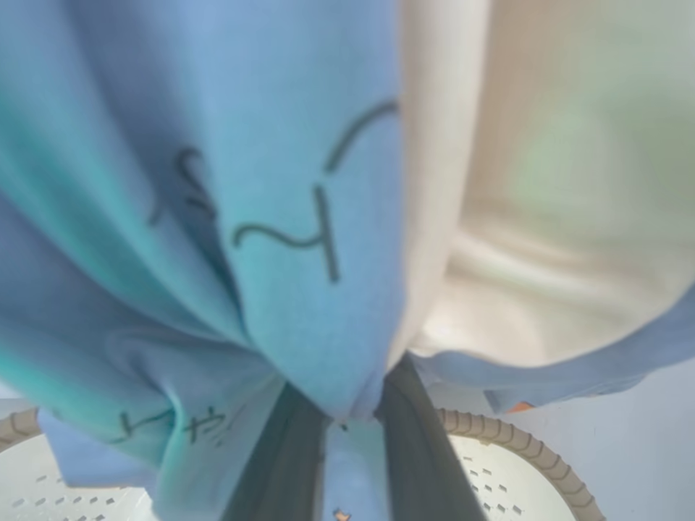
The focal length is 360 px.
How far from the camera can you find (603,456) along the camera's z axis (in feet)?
0.937

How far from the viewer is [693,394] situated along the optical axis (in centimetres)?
33.0

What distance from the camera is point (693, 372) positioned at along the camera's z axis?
13.39 inches

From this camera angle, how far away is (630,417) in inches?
12.06

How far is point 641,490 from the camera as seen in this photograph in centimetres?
27.9

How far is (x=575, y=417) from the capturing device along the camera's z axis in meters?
0.293

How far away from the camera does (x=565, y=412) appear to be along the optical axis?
0.957 feet
